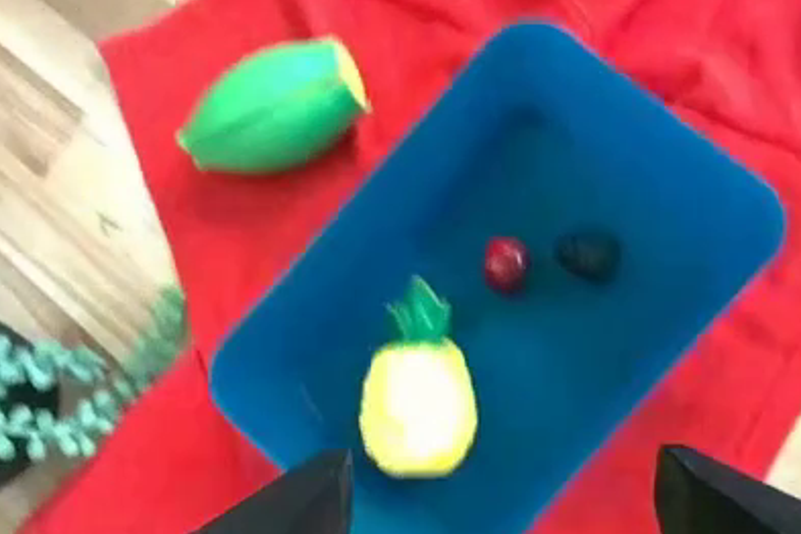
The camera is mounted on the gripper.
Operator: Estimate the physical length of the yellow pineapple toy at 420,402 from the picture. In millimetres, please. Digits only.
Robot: 81
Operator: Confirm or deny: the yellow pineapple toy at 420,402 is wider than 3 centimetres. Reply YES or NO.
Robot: YES
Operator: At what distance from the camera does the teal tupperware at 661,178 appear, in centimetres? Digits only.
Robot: 26.3
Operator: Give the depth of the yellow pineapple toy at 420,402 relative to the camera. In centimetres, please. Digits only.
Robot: 24.7
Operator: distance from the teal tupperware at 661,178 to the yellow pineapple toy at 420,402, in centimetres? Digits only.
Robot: 13.1
